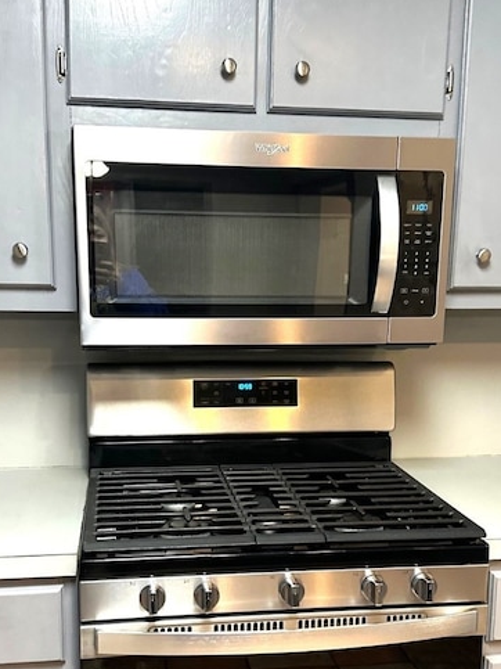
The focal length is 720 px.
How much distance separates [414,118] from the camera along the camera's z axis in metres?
1.63

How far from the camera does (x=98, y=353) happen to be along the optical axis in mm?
1836

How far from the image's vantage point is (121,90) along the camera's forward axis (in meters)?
1.53

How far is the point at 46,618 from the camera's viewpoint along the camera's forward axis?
127 cm

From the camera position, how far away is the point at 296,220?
1573mm

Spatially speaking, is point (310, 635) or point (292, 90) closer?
point (310, 635)

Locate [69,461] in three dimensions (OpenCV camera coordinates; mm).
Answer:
(-469, 332, 1852)

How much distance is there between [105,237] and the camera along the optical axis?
4.92 ft

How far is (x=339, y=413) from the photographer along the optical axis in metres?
1.81

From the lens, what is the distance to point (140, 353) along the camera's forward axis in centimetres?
181

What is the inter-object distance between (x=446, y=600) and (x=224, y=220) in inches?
34.9

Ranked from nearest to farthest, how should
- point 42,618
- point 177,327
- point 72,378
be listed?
point 42,618, point 177,327, point 72,378

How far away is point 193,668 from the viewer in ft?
4.10

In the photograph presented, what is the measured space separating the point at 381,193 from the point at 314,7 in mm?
405

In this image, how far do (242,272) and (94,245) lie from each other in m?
0.31

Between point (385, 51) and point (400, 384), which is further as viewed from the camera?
point (400, 384)

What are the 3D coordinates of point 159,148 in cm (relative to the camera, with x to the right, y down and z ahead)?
(-18, -37, 149)

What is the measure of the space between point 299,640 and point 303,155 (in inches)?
38.2

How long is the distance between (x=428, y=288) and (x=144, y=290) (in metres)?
0.62

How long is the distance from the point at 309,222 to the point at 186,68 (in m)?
0.40

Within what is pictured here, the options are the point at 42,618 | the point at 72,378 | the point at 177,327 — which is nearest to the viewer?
the point at 42,618

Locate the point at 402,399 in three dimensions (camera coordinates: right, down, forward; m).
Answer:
(0.42, 0.18, 2.00)

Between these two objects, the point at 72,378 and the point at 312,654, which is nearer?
the point at 312,654
